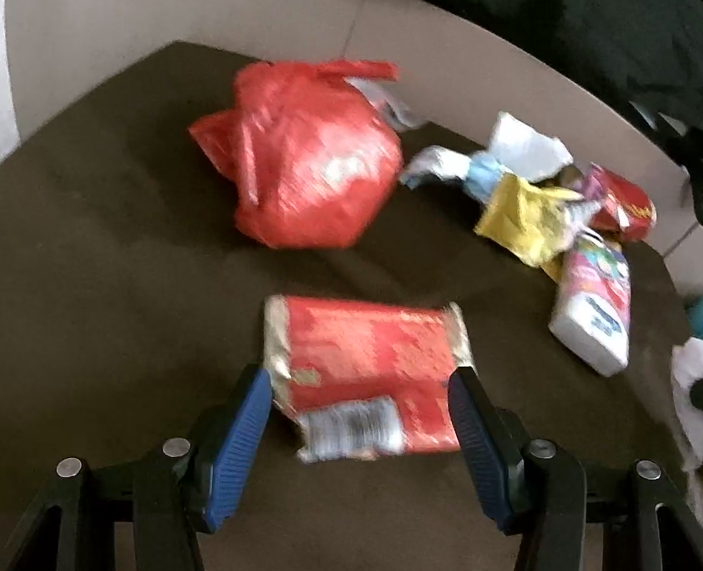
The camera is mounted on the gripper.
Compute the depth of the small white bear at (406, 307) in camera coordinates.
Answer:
No small white bear visible.
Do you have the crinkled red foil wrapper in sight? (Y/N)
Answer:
Y.
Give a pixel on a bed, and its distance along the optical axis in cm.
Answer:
Not in frame.
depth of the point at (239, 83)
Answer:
About 15.5 centimeters.
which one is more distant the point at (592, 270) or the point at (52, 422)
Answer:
The point at (592, 270).
